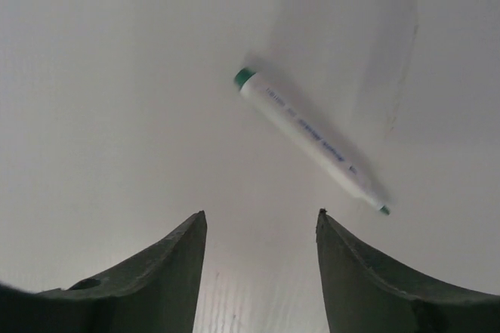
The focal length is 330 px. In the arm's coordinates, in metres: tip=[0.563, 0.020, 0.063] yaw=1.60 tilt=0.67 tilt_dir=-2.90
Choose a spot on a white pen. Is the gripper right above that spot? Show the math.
White pen: pixel (258, 90)
Going straight down, the gripper lands at: (274, 191)
Offset right in the picture ≈ -0.009 m
Offset up in the picture ≈ 0.057 m
Picture right, in the arm's axes = (cos(yaw), sin(yaw)) = (cos(1.60), sin(1.60)) = (-0.029, 1.000)
Picture up, in the arm's axes = (-sin(yaw), cos(yaw)) = (-1.000, -0.029)
Move = offset right · picture right + offset up · picture up = -0.009 · (-0.029, 1.000) + 0.057 · (-1.000, -0.029) = (-0.057, -0.011) m
Target = tip + move = (0.563, 0.020) + (-0.057, -0.011) = (0.506, 0.009) m
Length of the move = √((-0.057)² + (-0.011)²) = 0.058 m
Lined up (within 0.02 m)? 0.058 ≥ 0.02, so no
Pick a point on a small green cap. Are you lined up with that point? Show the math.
Small green cap: pixel (245, 75)
Going straight down, the gripper lands at: (274, 191)
Offset right in the picture ≈ -0.016 m
Offset up in the picture ≈ 0.065 m
Picture right, in the arm's axes = (cos(yaw), sin(yaw)) = (cos(1.60), sin(1.60)) = (-0.029, 1.000)
Picture up, in the arm's axes = (-sin(yaw), cos(yaw)) = (-1.000, -0.029)
Move = offset right · picture right + offset up · picture up = -0.016 · (-0.029, 1.000) + 0.065 · (-1.000, -0.029) = (-0.065, -0.018) m
Target = tip + move = (0.563, 0.020) + (-0.065, -0.018) = (0.498, 0.002) m
Length of the move = √((-0.065)² + (-0.018)²) = 0.067 m
Lined up (within 0.02 m)? 0.067 ≥ 0.02, so no
